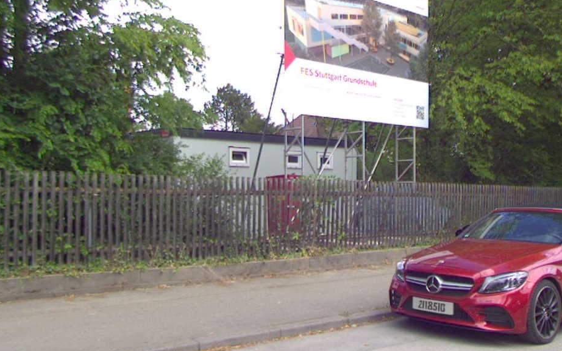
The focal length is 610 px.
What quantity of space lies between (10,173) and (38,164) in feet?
1.47

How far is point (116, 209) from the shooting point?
26.8ft

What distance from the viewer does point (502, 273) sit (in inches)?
239

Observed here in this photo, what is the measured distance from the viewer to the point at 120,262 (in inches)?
320

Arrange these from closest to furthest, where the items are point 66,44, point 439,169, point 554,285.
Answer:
point 554,285
point 66,44
point 439,169

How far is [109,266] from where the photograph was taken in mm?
8020

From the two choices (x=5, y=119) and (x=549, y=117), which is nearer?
(x=5, y=119)

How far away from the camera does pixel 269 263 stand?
9.55 metres

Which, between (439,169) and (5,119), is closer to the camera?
(5,119)

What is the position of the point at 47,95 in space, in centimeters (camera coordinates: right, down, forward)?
(-302, -100, 798)

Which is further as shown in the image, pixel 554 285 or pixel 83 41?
pixel 83 41

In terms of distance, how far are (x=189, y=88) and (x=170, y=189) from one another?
1439mm

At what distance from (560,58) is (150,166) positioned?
10291mm

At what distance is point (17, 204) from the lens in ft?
25.3

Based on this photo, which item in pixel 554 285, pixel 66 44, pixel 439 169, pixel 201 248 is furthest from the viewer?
pixel 439 169

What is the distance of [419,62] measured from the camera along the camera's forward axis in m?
14.1

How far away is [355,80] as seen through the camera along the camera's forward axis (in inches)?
500

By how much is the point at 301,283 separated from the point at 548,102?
1104 cm

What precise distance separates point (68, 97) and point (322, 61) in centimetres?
536

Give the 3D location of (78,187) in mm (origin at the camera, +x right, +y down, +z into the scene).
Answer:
(-2577, 152, 7830)

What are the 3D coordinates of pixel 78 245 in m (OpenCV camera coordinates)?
(-2.59, 0.87, 7.83)

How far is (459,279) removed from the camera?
6.24 meters

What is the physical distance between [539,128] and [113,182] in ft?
41.3
